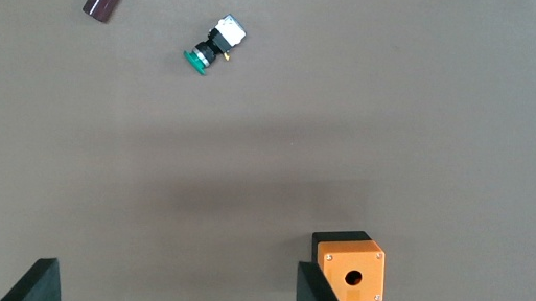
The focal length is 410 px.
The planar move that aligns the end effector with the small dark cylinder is 12.1 centimeters to the left and 16.5 centimeters up.
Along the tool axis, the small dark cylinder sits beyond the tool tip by 36.1 centimeters.
